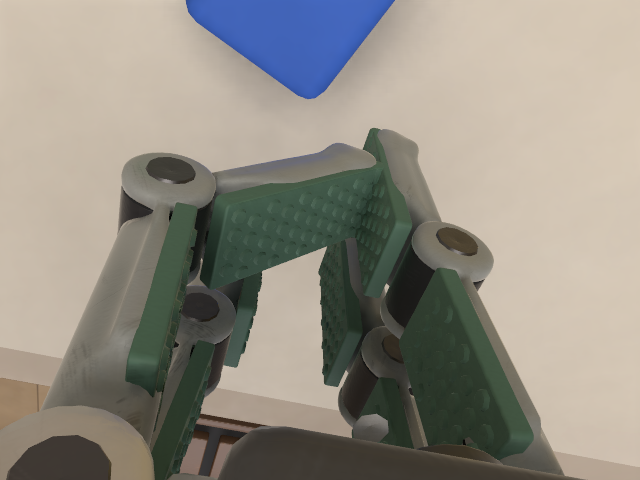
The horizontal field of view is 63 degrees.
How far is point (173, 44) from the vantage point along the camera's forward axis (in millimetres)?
244

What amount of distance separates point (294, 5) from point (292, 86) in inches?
1.12

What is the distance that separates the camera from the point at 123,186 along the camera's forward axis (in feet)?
0.29

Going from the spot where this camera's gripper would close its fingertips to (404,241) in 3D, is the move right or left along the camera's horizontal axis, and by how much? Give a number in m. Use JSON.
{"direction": "right", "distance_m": 0.019}

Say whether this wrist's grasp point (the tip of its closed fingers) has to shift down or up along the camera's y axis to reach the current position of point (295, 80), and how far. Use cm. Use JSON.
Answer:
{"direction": "up", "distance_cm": 5.6}

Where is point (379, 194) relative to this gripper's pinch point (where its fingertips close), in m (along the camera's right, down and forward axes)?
(0.015, -0.008, -0.022)

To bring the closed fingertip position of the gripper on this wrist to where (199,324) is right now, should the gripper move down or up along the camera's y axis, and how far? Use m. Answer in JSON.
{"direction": "down", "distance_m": 0.019}

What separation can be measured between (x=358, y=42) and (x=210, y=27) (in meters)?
0.05

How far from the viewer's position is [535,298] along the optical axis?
0.33 metres

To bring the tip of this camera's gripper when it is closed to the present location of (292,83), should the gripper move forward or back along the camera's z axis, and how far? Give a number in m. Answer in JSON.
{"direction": "forward", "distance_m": 0.058}

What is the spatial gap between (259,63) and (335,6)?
34 millimetres

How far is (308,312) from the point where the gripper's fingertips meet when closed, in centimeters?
21.0

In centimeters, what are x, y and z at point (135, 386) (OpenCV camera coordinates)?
(-2.2, 1.7, 6.1)

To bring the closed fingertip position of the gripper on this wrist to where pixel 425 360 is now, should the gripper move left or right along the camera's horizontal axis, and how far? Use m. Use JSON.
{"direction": "right", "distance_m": 0.021}

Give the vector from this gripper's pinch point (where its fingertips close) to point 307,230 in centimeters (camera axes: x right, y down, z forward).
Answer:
(0.0, 0.0, -2.4)

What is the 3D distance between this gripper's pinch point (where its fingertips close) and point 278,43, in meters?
0.08

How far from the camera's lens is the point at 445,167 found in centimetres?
28.0

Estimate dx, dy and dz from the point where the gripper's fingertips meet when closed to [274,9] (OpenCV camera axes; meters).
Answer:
(-0.013, -0.076, 0.043)

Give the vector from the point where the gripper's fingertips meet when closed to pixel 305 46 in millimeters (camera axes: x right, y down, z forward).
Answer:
(-3, -66, 50)

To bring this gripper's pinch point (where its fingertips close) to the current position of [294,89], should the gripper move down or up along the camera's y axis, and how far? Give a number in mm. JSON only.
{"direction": "up", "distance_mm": 54}
